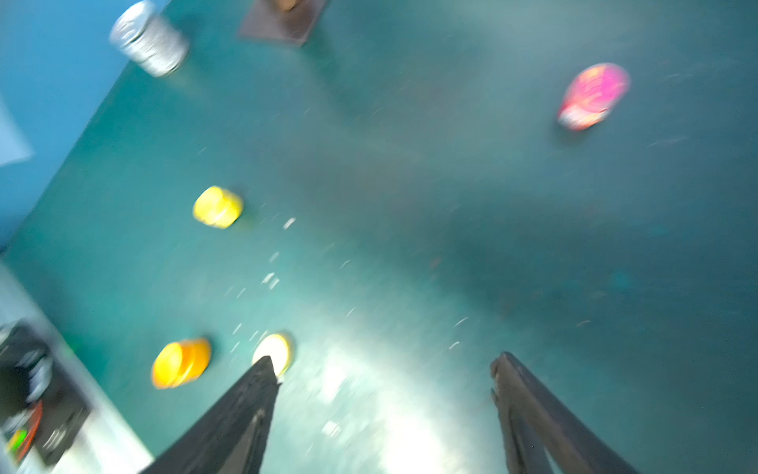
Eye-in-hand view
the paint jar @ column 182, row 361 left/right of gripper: left
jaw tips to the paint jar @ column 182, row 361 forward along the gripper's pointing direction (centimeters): 11.2
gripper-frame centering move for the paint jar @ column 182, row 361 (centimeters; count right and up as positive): (-19.5, -14.2)
